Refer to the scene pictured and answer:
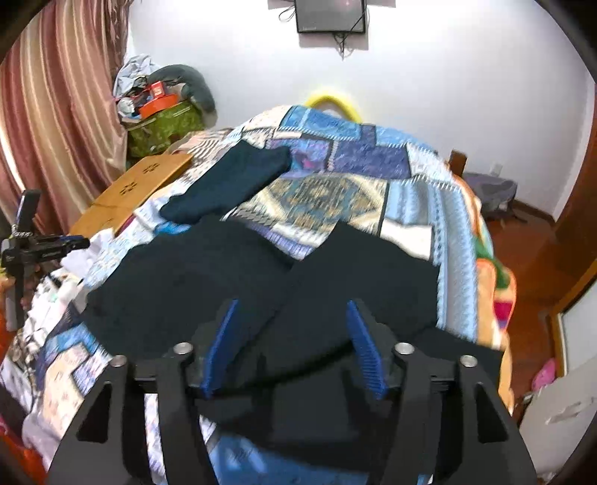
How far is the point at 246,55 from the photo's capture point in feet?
3.631

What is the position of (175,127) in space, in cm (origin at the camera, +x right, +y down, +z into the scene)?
(-80.4, -83.2, 128.3)

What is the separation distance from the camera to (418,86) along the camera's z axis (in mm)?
964

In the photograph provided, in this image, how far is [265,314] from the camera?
0.214m

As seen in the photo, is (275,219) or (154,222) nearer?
(275,219)

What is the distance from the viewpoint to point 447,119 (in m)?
1.037

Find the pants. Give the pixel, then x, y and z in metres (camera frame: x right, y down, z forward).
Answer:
(209, 269), at (-0.096, 0.025, 0.257)

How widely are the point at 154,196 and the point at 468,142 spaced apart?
173.2 centimetres

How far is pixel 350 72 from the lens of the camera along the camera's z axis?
105.6 centimetres

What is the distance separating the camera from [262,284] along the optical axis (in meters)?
0.240

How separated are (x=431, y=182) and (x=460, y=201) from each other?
74 mm

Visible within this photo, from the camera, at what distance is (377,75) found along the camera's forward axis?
1012 millimetres

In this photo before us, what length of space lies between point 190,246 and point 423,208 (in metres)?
0.393

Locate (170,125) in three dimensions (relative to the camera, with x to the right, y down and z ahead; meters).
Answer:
(-0.822, -0.826, 1.242)

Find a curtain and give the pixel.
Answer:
(56, 111)

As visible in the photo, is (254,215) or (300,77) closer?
(254,215)

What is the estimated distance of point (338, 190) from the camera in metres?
0.404

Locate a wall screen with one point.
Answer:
[330, 14]

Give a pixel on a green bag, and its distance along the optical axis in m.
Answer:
(163, 126), 1.201 m

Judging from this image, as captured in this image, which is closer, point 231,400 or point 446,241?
point 231,400

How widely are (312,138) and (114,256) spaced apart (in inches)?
24.03
